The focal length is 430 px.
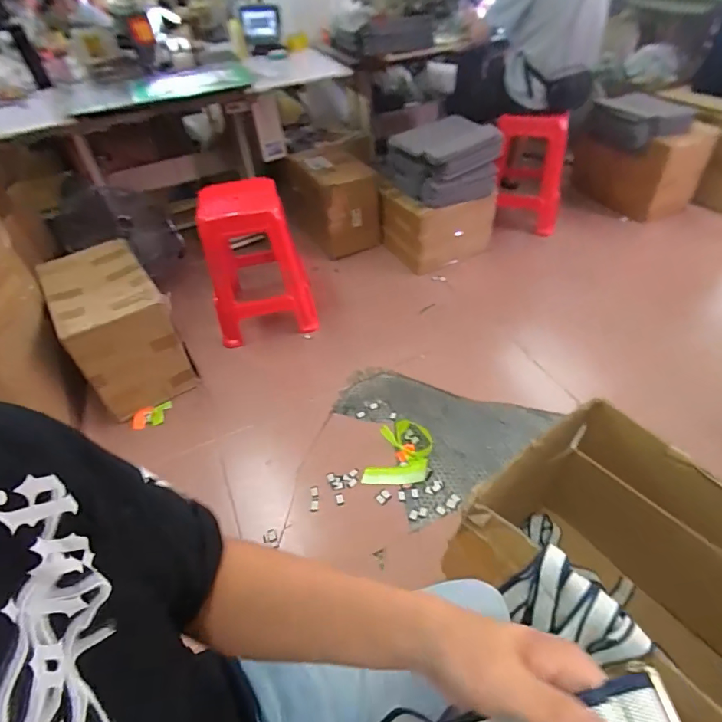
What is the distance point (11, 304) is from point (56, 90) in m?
1.093

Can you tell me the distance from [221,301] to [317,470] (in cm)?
75.0

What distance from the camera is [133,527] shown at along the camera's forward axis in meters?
0.302

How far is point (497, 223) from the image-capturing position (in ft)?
7.349

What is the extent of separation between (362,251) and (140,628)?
2108mm

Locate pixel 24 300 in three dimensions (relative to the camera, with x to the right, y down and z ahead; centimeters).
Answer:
(-101.0, -18.3, 129.0)

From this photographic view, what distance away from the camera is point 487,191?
1.991m

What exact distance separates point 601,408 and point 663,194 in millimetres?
1907

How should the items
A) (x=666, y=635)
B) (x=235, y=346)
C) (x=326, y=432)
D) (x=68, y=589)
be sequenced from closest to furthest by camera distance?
(x=68, y=589) → (x=666, y=635) → (x=326, y=432) → (x=235, y=346)

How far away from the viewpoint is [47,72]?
1.726 meters

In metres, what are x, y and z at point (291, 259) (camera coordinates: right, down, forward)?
(-0.263, -0.386, 1.634)

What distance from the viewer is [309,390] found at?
5.142ft

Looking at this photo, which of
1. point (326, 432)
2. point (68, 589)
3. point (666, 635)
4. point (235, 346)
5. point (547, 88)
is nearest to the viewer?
point (68, 589)

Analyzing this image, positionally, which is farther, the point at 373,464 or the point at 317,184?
the point at 317,184

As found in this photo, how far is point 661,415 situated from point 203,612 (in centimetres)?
183.1

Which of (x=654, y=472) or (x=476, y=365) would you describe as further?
(x=476, y=365)

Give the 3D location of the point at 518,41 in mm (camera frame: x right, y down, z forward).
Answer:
(740, -1499, 2020)

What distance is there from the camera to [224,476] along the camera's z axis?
1.356m

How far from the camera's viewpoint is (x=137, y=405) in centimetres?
152.8

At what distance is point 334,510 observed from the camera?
127.2 cm

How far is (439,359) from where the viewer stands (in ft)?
6.887

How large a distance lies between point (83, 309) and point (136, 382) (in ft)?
0.962

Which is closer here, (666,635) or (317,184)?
(666,635)
